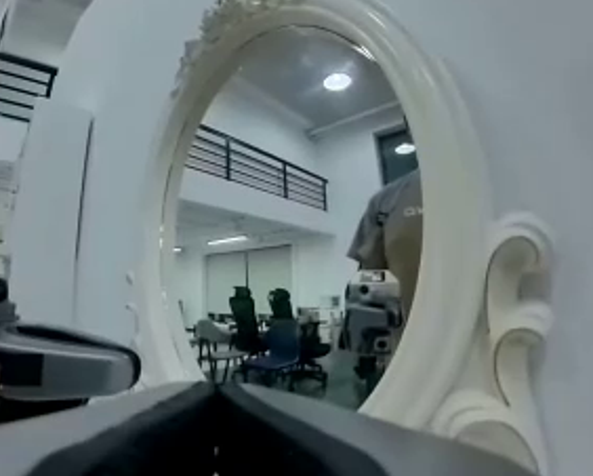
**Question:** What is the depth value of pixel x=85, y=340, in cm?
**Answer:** 16.6 cm.

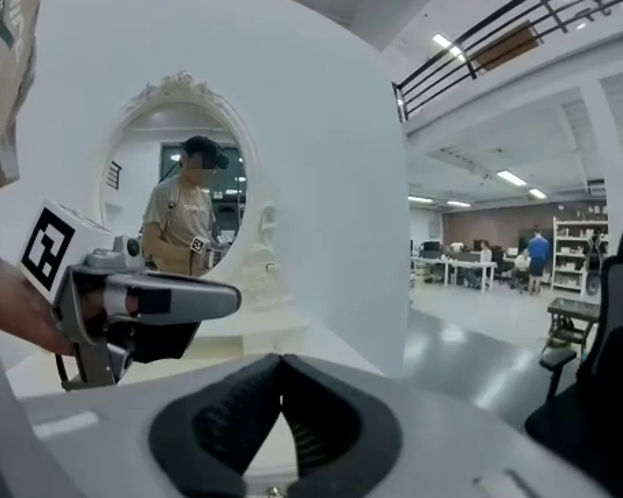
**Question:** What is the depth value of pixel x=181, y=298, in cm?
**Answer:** 12.7 cm.

